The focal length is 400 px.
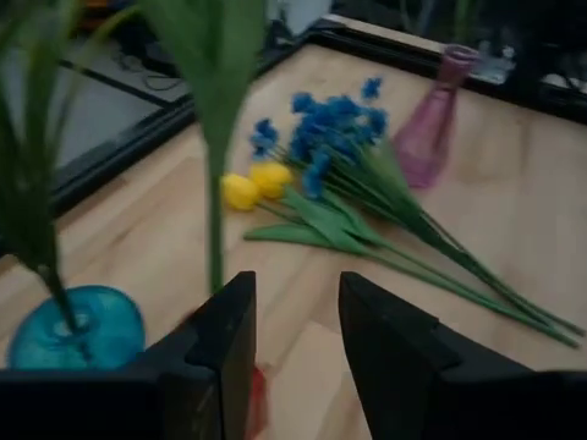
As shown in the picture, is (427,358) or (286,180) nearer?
(427,358)

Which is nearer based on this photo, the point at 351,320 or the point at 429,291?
the point at 351,320

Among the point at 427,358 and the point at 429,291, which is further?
the point at 429,291

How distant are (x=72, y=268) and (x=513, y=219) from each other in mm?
448

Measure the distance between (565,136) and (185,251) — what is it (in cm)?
56.6

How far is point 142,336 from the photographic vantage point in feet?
0.72

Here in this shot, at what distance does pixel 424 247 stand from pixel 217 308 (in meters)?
0.35

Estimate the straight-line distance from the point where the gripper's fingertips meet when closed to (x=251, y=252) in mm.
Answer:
261

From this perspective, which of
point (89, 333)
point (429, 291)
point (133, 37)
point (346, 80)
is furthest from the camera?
point (133, 37)

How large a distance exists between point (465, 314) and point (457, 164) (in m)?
0.23

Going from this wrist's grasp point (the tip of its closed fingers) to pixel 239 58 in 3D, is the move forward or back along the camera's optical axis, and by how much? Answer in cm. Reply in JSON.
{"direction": "forward", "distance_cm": 3.3}

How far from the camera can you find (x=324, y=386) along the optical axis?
28.7cm

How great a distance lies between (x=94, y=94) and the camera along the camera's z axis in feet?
6.67

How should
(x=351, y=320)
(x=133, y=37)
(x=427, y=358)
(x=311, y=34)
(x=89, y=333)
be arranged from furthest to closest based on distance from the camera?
(x=133, y=37) > (x=311, y=34) > (x=89, y=333) > (x=351, y=320) > (x=427, y=358)

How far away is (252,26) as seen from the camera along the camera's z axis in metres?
0.14

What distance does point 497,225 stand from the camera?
43.7 centimetres

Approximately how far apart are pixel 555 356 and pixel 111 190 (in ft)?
1.42

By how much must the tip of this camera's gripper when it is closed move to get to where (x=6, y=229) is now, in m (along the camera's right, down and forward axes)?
(-0.117, -0.016, 0.040)

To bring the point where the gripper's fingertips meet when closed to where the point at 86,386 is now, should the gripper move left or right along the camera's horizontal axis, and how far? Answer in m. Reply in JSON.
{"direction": "left", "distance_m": 0.020}

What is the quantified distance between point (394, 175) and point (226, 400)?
0.39m

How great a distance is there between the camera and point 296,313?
0.33 meters

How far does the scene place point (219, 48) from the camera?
13.8cm

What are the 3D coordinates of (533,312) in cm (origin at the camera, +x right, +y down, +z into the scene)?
(20.9, 8.1, 35.8)

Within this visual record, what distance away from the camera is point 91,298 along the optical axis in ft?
0.71

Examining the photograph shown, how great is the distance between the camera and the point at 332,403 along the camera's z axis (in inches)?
11.00

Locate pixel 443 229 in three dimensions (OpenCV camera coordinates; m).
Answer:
(0.152, 0.010, 0.416)

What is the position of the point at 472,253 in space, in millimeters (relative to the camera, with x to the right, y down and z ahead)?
(176, 33, 403)
